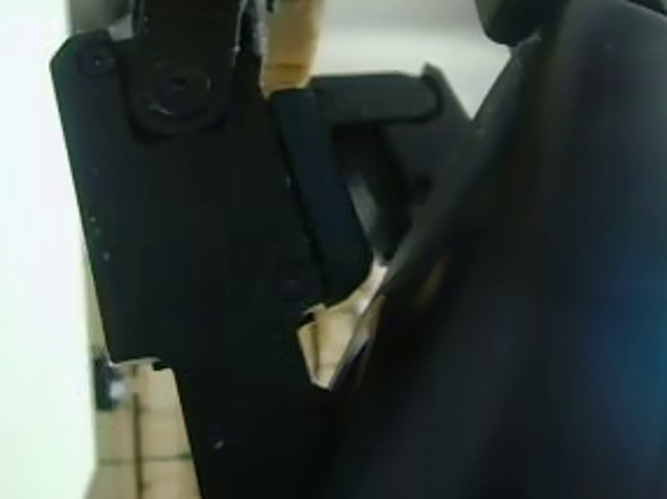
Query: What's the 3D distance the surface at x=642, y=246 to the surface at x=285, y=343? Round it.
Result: 0.04 m
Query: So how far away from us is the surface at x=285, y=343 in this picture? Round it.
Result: 0.07 m
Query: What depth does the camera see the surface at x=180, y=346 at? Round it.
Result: 0.07 m
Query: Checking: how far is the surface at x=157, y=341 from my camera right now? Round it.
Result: 0.07 m
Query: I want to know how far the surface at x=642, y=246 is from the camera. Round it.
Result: 0.06 m
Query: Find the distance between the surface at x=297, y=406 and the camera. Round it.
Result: 0.07 m
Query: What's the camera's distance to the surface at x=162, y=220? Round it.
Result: 0.07 m
